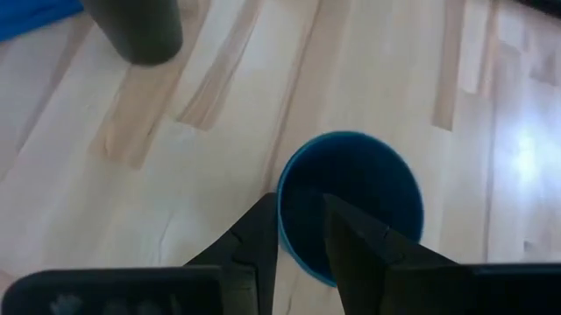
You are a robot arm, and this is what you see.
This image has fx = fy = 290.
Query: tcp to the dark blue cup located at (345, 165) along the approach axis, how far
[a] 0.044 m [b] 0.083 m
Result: [b] 0.083 m
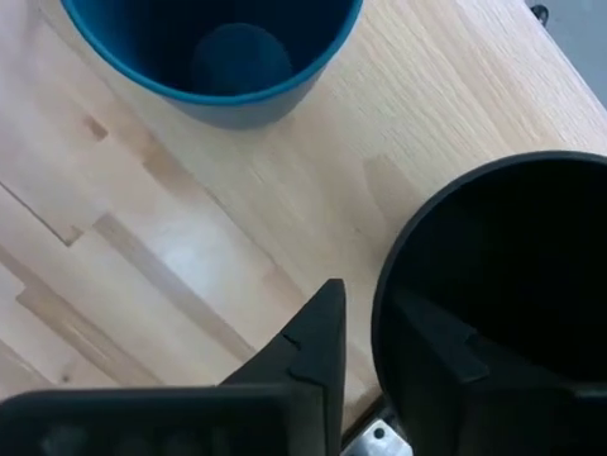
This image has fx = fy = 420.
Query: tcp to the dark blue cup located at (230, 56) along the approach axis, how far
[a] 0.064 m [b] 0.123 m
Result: [b] 0.123 m
